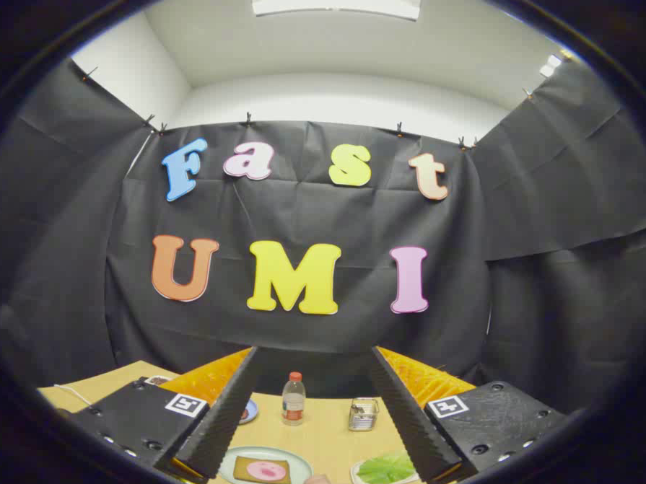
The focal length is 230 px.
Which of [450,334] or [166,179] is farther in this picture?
[166,179]

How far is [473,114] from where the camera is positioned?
3.943 ft

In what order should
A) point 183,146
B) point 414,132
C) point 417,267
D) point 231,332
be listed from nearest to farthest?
point 231,332
point 417,267
point 183,146
point 414,132

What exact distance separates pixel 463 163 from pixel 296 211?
36.27 inches

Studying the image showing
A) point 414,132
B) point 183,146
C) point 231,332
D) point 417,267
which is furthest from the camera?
point 414,132

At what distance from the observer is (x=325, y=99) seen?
3.971 feet

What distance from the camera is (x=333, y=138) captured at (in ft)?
3.403

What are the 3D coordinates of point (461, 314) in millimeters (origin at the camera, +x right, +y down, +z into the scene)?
(595, 351, 820)

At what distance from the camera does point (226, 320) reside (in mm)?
807

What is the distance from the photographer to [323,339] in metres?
0.820

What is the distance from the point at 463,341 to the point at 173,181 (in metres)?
1.585

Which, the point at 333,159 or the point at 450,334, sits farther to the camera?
the point at 333,159

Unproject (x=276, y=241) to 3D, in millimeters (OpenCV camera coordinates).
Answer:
(-184, -4, 903)

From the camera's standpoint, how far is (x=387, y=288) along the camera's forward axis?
0.868 meters

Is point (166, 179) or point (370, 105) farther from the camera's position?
point (370, 105)

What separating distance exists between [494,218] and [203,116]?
1.863 metres

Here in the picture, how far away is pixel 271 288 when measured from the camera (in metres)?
0.862

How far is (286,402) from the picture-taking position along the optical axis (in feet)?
1.476

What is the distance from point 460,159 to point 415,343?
3.509ft

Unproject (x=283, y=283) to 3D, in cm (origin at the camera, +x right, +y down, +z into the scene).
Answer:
(-15.1, 18.0, 86.7)

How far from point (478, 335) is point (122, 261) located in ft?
5.473

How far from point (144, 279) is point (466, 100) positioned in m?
2.501

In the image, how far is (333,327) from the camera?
2.734 feet
